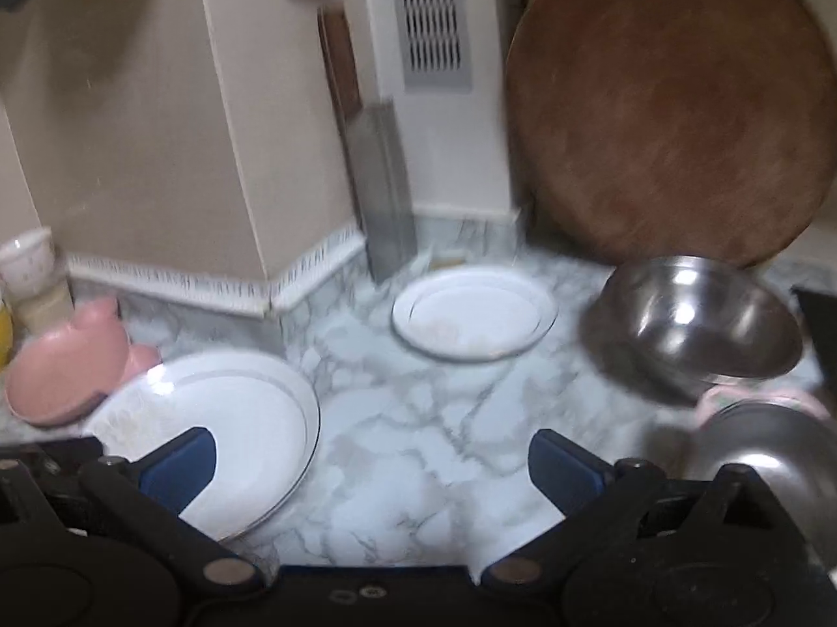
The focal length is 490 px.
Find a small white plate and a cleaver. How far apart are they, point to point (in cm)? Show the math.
Small white plate: pixel (473, 315), depth ≈ 45.1 cm
Cleaver: pixel (377, 161), depth ≈ 49.3 cm
Offset across the image ≈ 18.5 cm
Depth offset = 49.3 − 45.1 = 4.2 cm
Straight-line distance = √(offset across the image² + depth offset²) = √(18.5² + 4.2²) = 19.0 cm
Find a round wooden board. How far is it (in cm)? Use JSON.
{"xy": [674, 96], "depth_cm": 35.5}
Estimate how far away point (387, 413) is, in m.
0.358
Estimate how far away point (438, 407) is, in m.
0.355
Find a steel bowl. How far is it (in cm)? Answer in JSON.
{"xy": [703, 324], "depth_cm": 36.9}
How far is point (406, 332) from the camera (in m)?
0.434
